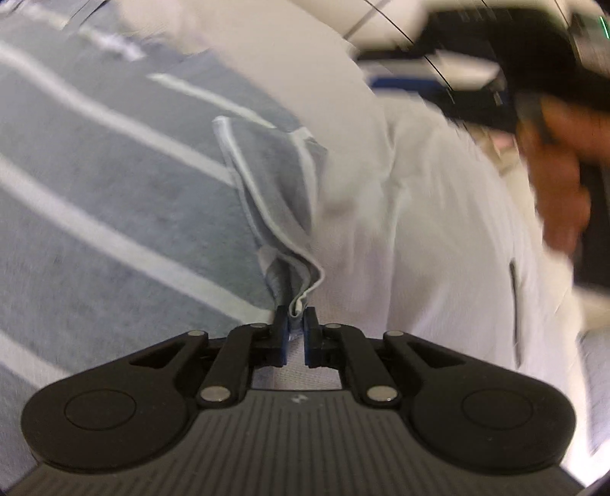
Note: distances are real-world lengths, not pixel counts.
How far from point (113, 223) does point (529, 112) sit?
239 millimetres

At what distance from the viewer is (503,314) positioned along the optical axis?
0.244 m

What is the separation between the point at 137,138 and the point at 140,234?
2.73 inches

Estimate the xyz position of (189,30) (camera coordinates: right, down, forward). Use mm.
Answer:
(-123, -236, 222)

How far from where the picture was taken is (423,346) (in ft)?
0.269

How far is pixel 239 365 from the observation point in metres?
0.073

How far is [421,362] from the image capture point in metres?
0.072

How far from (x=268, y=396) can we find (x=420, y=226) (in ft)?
0.779

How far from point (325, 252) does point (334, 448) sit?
0.152 m

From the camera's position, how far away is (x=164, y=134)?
165 mm

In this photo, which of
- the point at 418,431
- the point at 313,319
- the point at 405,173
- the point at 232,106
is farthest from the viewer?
the point at 405,173

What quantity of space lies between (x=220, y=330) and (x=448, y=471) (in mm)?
123

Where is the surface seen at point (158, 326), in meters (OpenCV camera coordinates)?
(-0.069, 0.037, 0.121)

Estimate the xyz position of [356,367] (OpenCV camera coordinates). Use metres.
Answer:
(0.015, 0.033, 0.073)

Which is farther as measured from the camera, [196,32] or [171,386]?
[196,32]

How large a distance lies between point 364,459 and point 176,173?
0.171 metres

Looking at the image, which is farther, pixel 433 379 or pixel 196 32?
pixel 196 32

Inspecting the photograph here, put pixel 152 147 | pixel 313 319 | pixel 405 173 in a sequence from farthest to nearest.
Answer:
pixel 405 173, pixel 152 147, pixel 313 319

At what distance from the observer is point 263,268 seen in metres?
0.159

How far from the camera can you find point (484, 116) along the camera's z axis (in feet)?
0.467

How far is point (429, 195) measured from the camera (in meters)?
0.298

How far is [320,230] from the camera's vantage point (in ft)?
0.650
